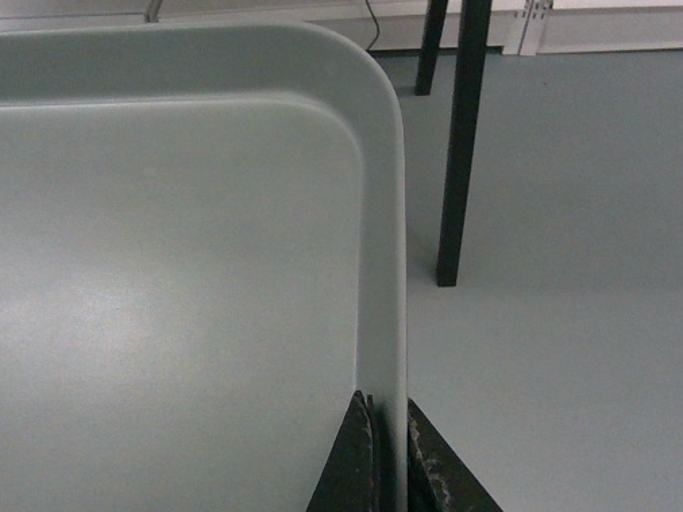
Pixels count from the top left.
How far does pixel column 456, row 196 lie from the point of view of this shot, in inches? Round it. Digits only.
38
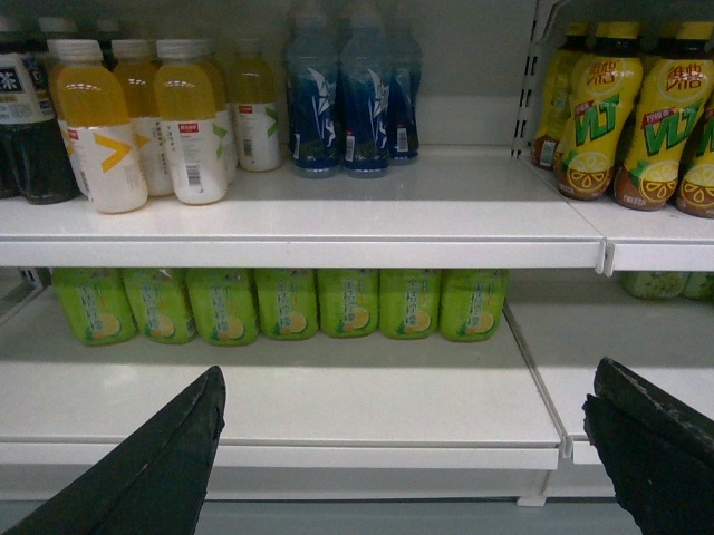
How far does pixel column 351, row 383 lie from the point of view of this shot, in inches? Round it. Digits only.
26
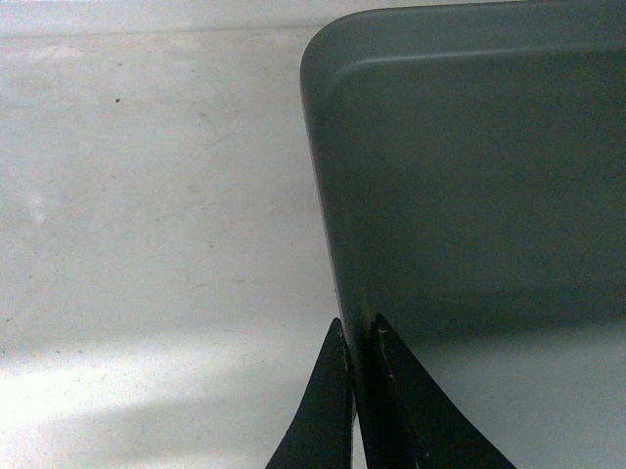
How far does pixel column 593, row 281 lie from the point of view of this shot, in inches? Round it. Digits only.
4
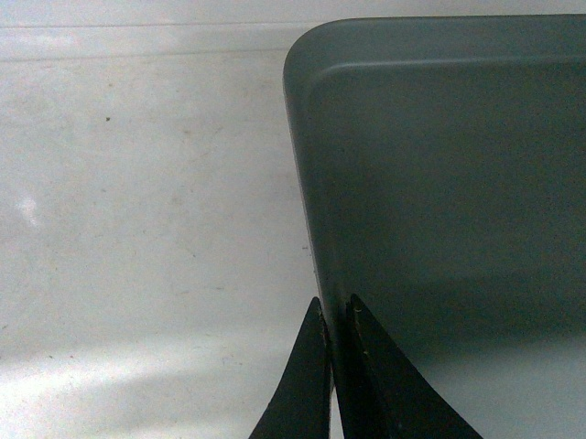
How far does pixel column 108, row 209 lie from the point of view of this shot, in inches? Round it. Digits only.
7
